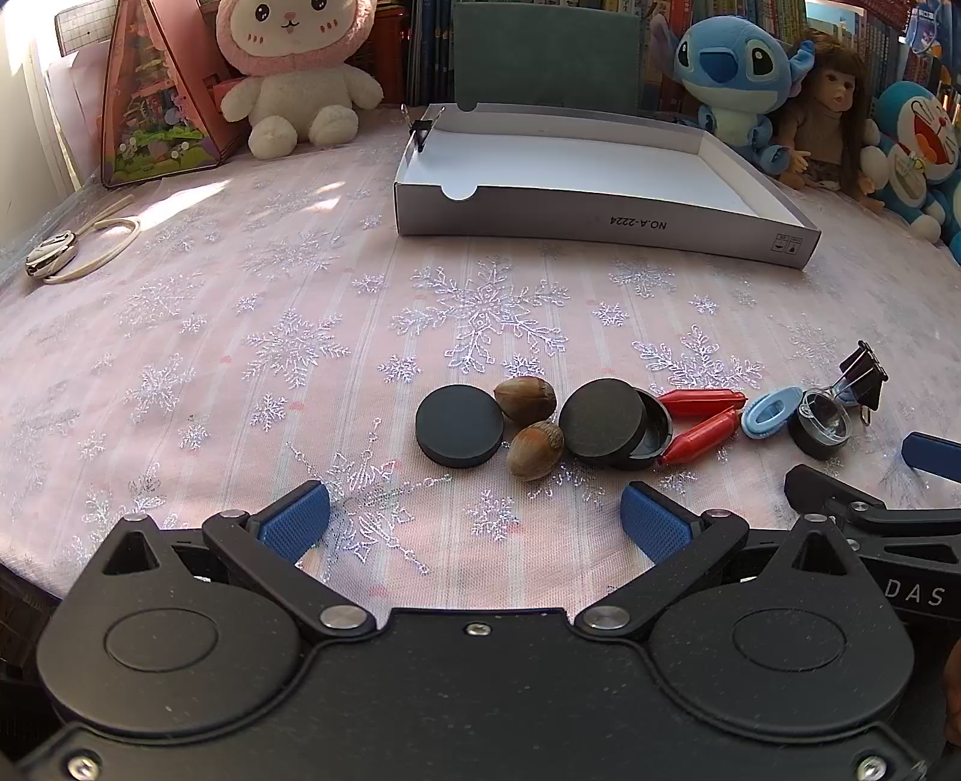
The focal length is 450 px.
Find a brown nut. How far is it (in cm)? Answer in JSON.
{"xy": [535, 451], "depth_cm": 15.3}
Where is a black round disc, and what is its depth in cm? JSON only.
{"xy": [458, 424], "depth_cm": 16.7}
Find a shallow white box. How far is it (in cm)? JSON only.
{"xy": [535, 172], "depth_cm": 33.8}
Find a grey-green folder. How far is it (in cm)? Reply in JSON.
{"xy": [515, 53], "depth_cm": 40.4}
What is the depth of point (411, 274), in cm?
24.0
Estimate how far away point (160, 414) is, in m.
0.169
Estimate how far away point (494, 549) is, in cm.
14.3
